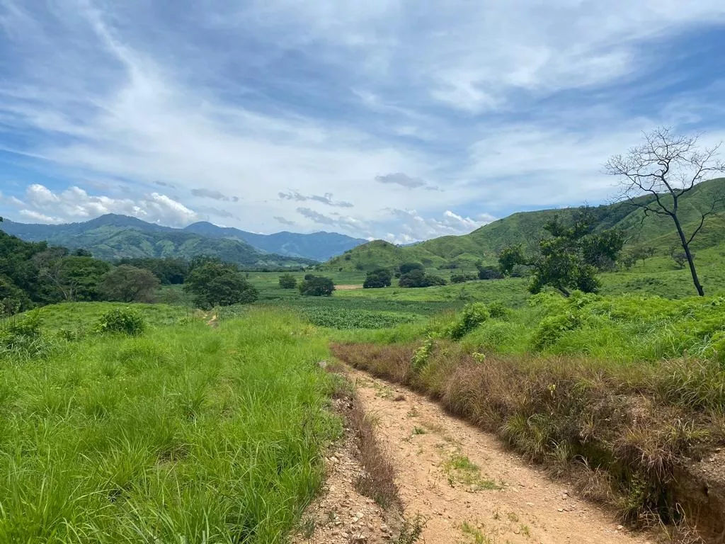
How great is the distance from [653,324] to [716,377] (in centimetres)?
305

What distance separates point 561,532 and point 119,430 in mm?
5261

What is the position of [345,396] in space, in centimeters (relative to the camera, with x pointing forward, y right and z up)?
(746, -32, -232)

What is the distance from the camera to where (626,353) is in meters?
6.93

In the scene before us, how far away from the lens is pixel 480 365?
30.2 ft

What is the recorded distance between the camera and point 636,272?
49719mm

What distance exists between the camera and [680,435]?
4.71 meters

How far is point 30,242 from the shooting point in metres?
69.9

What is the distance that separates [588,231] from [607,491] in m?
27.4

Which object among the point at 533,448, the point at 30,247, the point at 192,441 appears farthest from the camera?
the point at 30,247

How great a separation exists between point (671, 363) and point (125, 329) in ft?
42.9

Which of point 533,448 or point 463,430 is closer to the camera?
point 533,448

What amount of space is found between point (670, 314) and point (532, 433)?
14.0ft

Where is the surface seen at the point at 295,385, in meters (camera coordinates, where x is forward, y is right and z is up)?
(6.39, -1.07, -1.82)

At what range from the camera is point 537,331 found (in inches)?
381

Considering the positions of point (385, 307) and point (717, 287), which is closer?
point (717, 287)

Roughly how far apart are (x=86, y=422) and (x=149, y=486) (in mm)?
1908

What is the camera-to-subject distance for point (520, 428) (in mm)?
6805

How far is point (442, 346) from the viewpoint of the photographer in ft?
40.3

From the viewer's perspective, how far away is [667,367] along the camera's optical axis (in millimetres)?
5574

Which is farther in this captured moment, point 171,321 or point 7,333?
point 171,321

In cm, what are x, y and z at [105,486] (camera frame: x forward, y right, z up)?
(350, -225, -188)

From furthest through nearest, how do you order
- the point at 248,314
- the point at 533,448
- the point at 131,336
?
the point at 248,314 → the point at 131,336 → the point at 533,448
